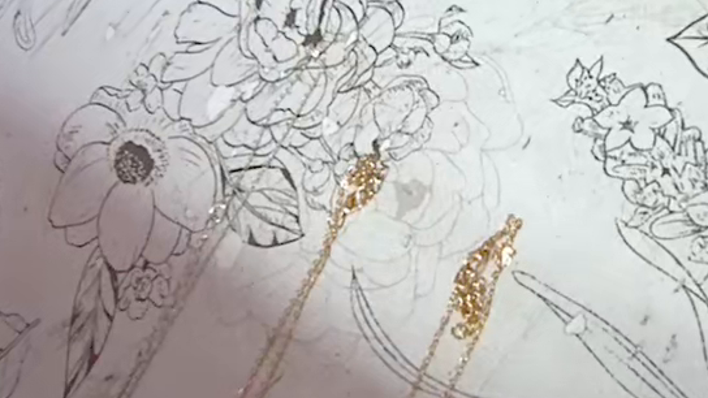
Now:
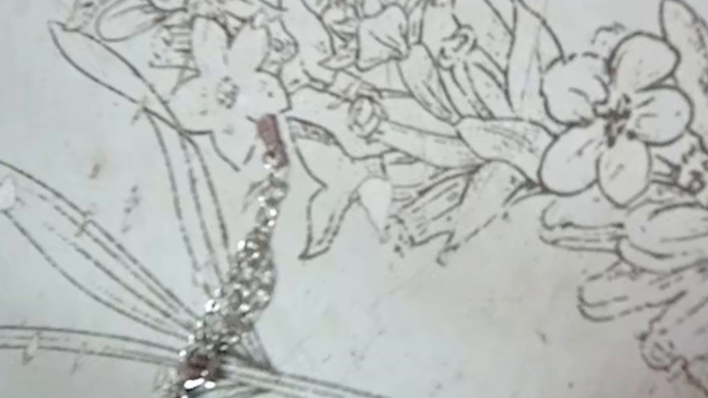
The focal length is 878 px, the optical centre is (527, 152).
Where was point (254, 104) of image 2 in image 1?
out of view
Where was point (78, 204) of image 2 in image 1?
[631, 339]
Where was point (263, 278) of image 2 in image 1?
out of view
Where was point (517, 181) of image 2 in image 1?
out of view
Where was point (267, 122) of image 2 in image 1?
out of view
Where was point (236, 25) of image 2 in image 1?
out of view
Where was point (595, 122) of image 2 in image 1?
out of view
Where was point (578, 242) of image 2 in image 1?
out of view
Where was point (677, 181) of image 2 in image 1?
out of view
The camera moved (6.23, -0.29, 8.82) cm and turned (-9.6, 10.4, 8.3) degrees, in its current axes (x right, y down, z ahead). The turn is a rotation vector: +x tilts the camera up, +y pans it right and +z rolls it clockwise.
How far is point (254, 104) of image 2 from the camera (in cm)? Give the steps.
Same point in image 1: out of view, so can't triangulate
Estimated depth: about 13.7 cm
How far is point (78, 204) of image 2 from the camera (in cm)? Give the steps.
Same point in image 1: (631, 339)
Lens distortion: small, but non-square pixels can throw off triangulation
Estimated depth: about 14.4 cm
